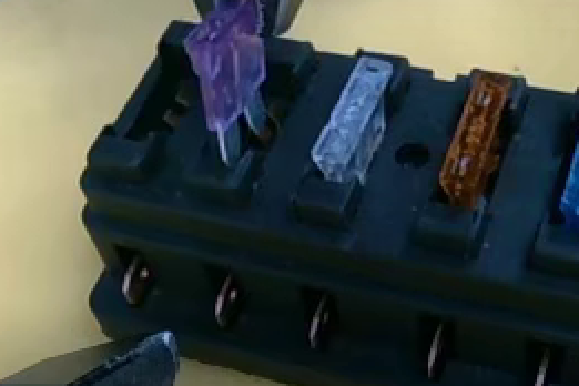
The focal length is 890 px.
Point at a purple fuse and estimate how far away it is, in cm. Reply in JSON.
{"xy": [222, 45], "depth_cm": 11.2}
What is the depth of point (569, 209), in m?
0.115
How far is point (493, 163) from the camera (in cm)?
12.5
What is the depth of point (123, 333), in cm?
13.5
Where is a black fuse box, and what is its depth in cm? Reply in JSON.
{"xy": [498, 322], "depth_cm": 11.8}
